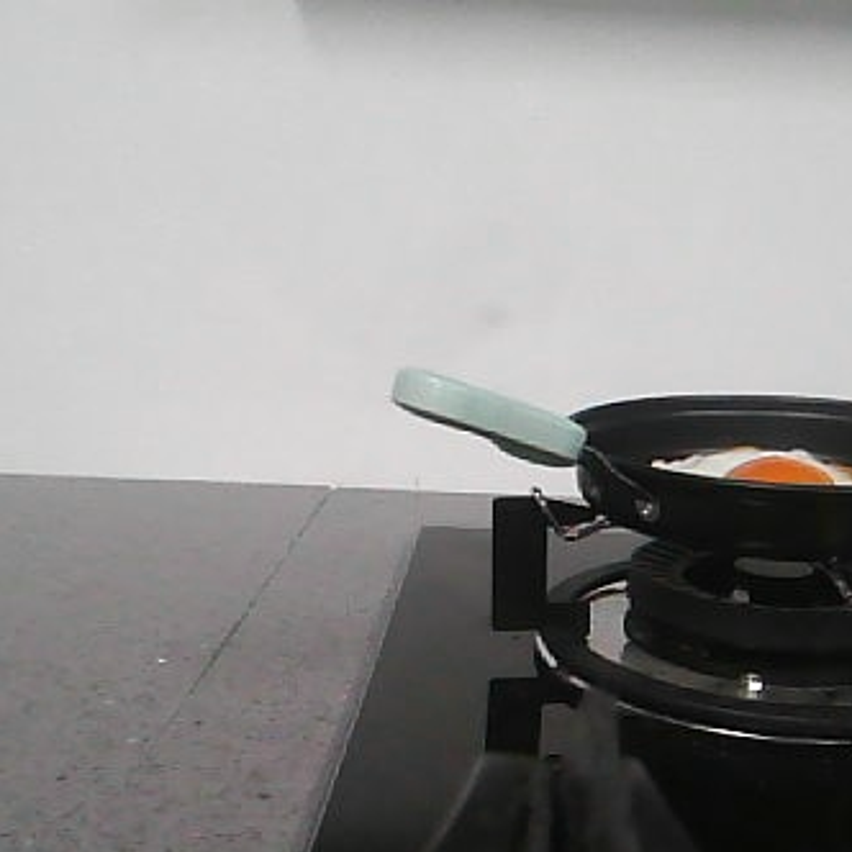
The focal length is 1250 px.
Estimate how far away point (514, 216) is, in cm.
69.9
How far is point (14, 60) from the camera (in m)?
0.666
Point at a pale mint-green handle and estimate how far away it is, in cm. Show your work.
Location: (527, 429)
Edge pixels: (396, 385), (581, 449)
Size in the image = sqrt((581 - 396)^2 + (449 - 385)^2) = 196 px
True size ≈ 6.1 cm
Depth = focal length * true size / size in the image = 1250 * 6.1 / 196 = 38.9 cm
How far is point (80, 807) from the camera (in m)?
0.356
